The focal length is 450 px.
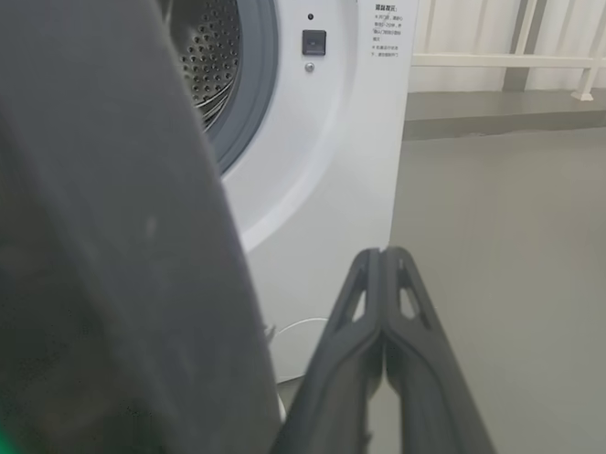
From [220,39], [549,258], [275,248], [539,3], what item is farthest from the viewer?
[539,3]

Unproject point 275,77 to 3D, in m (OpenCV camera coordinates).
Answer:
(-0.025, -0.133, 0.403)

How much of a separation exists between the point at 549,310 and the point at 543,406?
0.204 meters

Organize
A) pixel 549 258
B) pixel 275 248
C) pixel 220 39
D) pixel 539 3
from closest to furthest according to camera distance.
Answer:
1. pixel 220 39
2. pixel 275 248
3. pixel 549 258
4. pixel 539 3

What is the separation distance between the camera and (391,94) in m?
0.420

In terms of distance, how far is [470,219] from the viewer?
3.240 feet

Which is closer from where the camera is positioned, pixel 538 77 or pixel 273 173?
pixel 273 173

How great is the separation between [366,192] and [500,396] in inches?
14.87

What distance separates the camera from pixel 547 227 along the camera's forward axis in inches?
37.79

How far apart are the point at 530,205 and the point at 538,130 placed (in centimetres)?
52.8

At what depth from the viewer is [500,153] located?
1.266 m

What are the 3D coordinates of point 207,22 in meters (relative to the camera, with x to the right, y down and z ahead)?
(-0.081, -0.171, 0.382)

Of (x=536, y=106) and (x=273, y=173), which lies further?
(x=536, y=106)

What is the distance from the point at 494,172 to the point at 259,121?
0.935m

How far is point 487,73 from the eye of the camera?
150.4 centimetres

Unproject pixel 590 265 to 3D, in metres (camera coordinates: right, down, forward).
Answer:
(0.583, 0.086, 0.848)

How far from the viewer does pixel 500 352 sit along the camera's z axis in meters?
0.684

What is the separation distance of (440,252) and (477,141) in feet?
2.041

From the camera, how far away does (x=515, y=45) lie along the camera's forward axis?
1.381 meters

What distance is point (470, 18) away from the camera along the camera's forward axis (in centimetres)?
130.8

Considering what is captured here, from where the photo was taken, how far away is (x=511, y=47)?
1.398 meters

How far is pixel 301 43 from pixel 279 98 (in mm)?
54

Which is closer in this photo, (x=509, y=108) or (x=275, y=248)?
(x=275, y=248)
